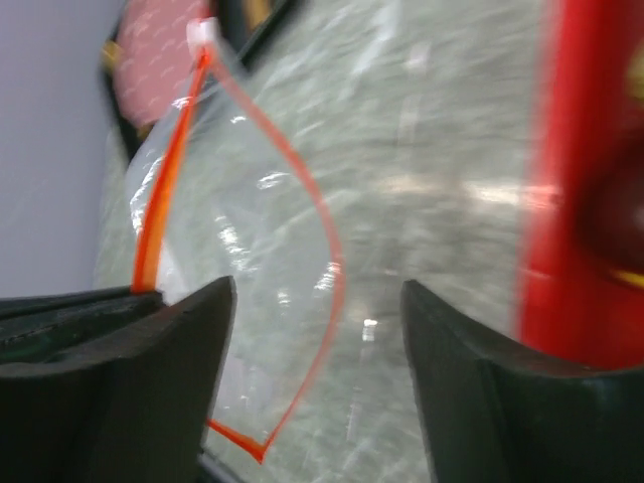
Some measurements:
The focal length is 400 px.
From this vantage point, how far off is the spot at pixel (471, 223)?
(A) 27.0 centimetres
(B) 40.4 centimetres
A
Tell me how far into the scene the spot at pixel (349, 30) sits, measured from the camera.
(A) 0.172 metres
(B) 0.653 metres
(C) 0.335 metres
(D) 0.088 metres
C
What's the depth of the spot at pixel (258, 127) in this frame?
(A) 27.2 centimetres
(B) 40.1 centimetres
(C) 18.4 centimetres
B
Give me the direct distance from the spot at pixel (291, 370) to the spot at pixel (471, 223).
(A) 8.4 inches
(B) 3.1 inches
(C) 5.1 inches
A
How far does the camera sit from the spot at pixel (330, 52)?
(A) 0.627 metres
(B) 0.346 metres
B
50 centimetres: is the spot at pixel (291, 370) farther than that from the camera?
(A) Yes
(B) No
B
